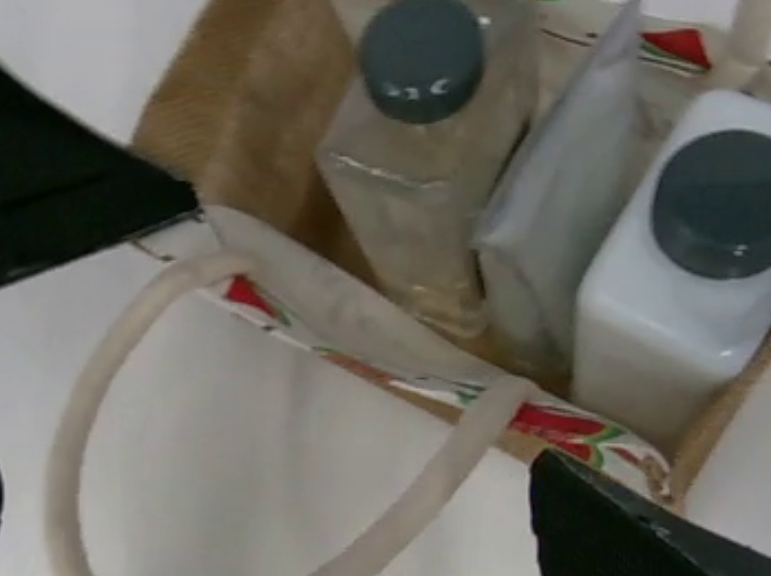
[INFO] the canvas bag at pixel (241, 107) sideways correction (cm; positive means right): -1.1
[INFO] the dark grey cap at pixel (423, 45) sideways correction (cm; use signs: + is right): +4.4
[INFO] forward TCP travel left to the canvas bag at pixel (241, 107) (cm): 19.4
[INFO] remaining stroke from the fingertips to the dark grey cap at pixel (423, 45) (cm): 14.0
